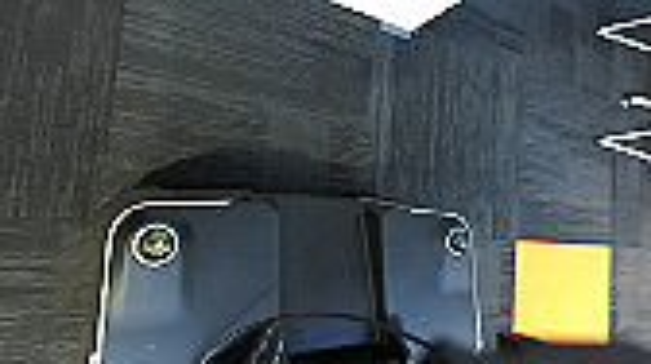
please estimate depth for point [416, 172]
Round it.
101 centimetres
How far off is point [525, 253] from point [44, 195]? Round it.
137 centimetres
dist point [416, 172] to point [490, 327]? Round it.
60 centimetres
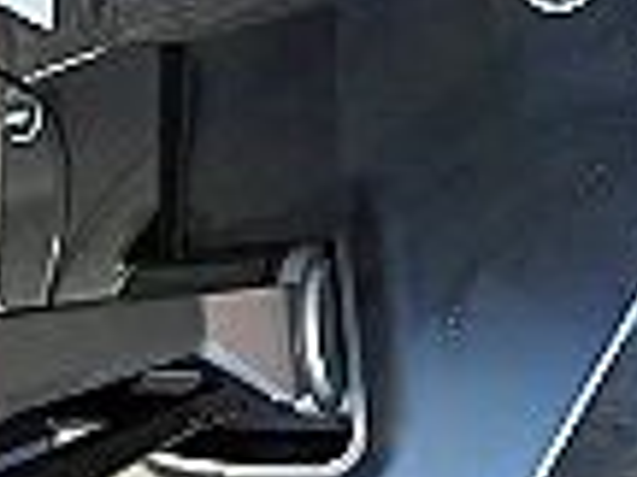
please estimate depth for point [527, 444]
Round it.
36 centimetres
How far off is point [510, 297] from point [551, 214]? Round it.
7 centimetres
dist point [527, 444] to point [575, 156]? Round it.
21 centimetres
